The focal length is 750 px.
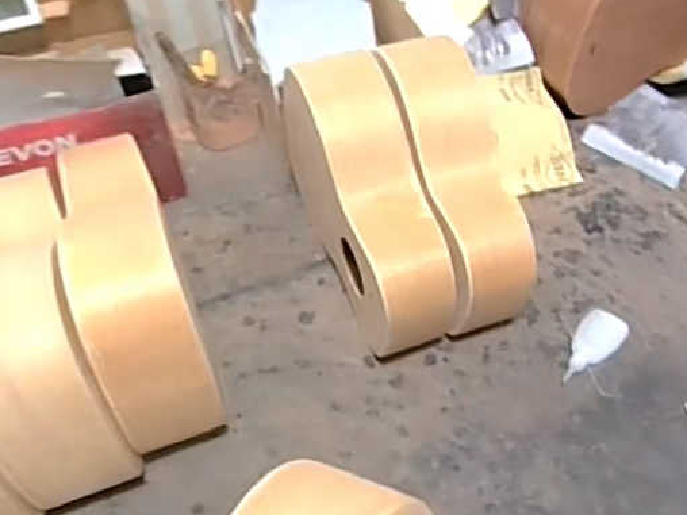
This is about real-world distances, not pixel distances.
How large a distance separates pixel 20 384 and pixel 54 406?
2.6cm

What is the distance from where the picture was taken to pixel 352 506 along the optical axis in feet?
1.24

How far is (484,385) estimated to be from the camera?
69.8cm

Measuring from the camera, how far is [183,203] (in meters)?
0.83

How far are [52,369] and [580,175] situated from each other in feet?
1.90

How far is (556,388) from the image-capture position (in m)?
0.69

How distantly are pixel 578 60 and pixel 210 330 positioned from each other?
1.554 ft

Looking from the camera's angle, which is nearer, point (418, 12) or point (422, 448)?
point (422, 448)

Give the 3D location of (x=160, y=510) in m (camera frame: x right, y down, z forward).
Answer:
(-0.146, 0.207, 0.651)

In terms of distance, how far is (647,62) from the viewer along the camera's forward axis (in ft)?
2.82

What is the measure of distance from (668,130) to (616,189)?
0.372 feet

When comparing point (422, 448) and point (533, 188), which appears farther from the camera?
point (533, 188)

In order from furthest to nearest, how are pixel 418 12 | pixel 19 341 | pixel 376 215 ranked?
pixel 418 12
pixel 376 215
pixel 19 341

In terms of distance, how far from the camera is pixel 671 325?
0.72 m

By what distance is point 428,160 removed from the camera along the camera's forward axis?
2.093 ft

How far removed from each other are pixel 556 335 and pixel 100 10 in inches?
21.47

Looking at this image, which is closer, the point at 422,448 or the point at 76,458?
the point at 76,458

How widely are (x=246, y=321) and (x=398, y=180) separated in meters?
0.21

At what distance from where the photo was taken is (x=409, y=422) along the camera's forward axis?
0.68 meters

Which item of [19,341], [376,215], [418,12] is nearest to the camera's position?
[19,341]

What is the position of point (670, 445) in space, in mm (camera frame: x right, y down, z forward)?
(297, 170, 654)

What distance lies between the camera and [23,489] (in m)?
0.56

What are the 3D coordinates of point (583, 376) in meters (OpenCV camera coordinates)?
(0.228, 0.112, 0.688)
